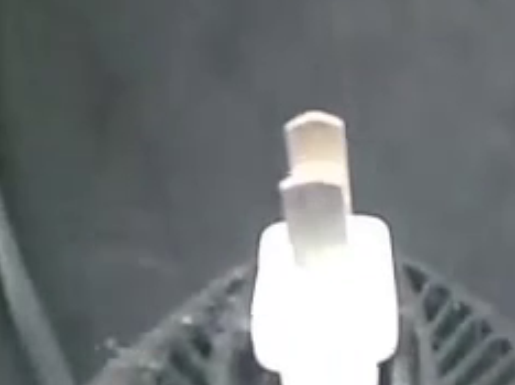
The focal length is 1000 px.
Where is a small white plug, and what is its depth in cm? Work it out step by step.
Location: (326, 271)
Edge pixels: (251, 332), (397, 332)
Apparent span = 397 - 251 = 146 px
True span ~ 1.7 cm
Distance from the camera = focal length * true span / apparent span = 1000 * 1.7 / 146 = 11.6 cm
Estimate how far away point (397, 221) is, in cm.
18.1
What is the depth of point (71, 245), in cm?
16.4
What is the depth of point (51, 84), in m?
0.163
